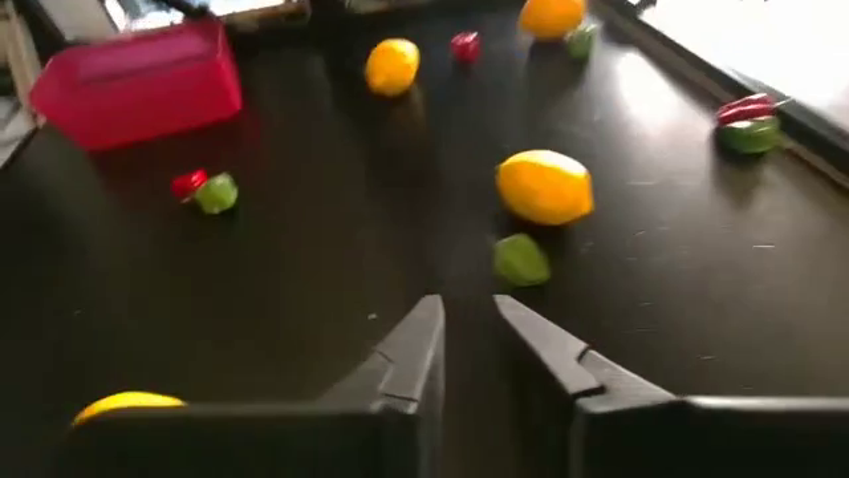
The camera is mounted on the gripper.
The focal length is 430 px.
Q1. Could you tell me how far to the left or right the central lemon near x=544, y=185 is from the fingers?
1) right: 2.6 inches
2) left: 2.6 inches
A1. 1)

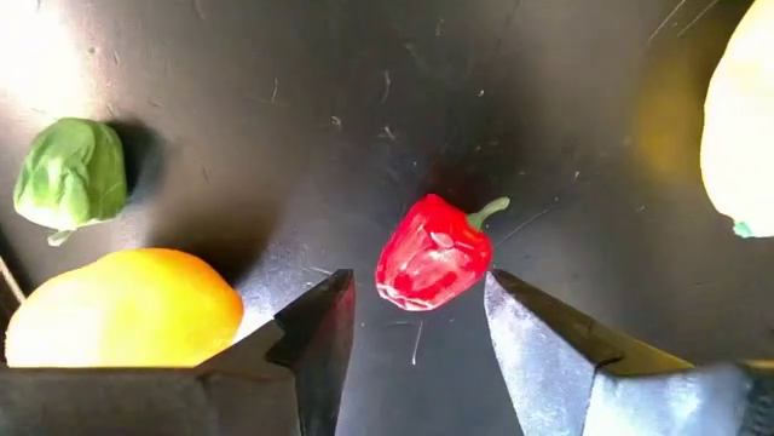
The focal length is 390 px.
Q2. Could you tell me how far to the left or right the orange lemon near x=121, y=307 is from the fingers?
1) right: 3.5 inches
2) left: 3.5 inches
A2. 2)

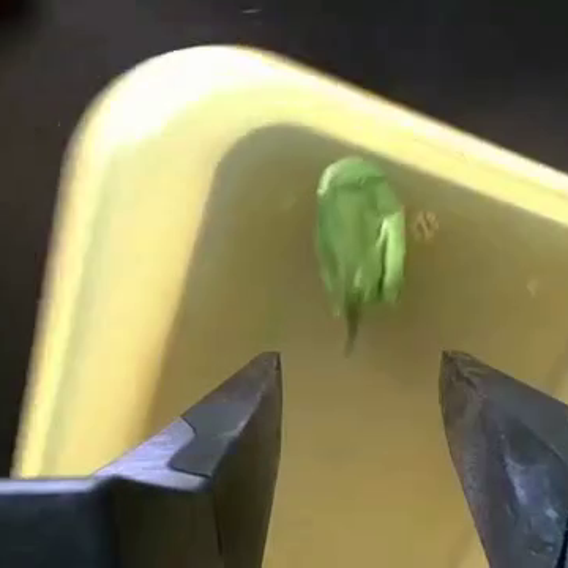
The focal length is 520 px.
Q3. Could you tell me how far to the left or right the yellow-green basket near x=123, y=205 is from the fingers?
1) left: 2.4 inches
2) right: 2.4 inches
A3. 1)

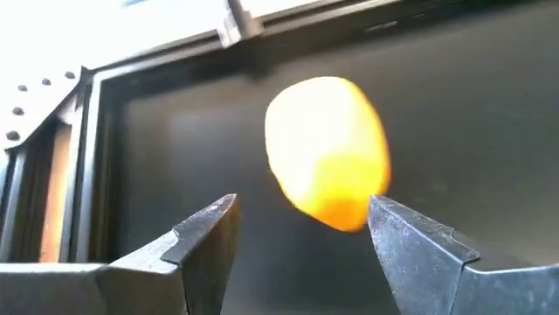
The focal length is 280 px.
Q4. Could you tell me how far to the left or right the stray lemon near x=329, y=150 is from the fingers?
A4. right: 0.4 inches

